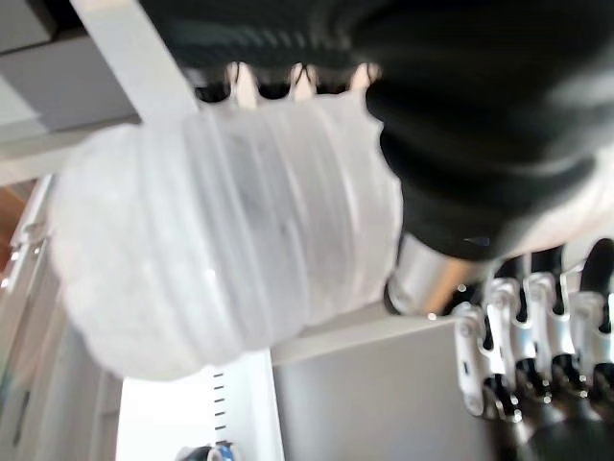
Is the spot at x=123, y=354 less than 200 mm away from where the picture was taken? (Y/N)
Y
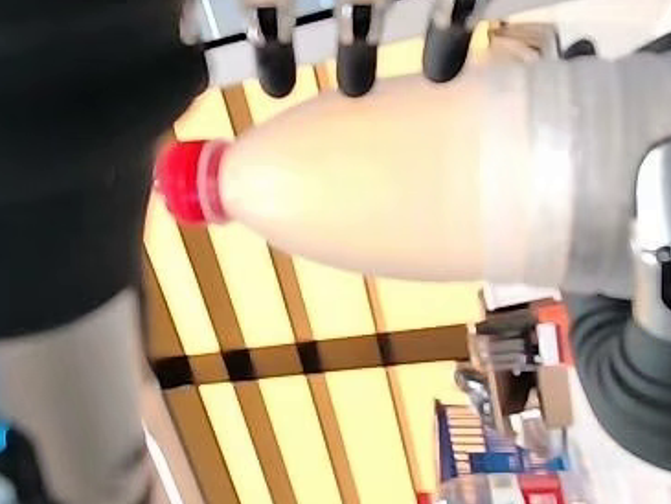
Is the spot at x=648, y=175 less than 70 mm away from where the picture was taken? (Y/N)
N
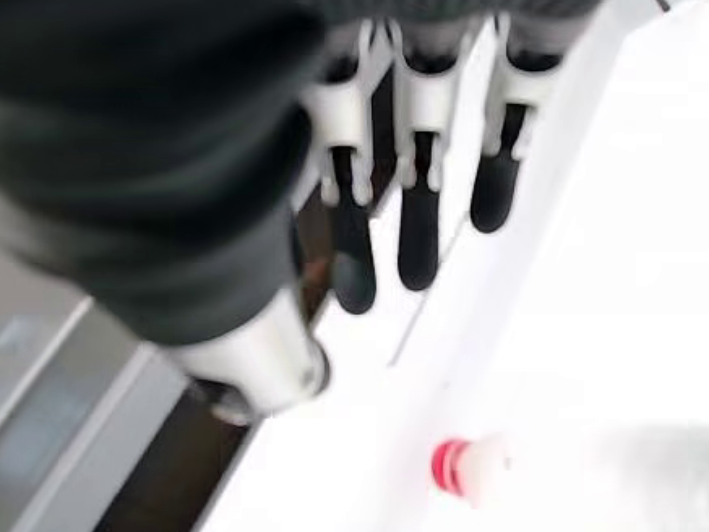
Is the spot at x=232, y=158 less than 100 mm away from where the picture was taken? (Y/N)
Y
